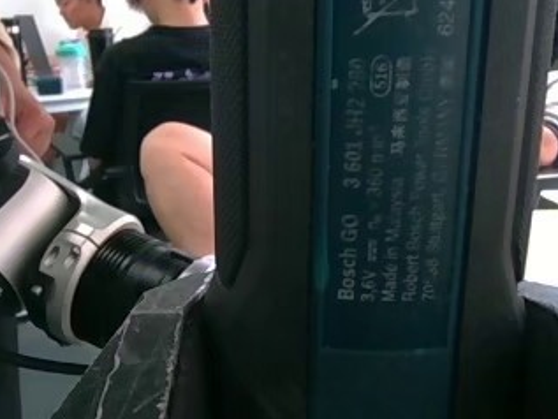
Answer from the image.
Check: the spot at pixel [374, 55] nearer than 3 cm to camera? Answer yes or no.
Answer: No.
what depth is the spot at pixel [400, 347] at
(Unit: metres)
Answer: 0.069 m.
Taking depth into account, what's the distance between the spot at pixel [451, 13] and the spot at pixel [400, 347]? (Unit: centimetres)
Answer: 3.3 cm.
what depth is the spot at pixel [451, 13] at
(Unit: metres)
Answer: 0.061 m.
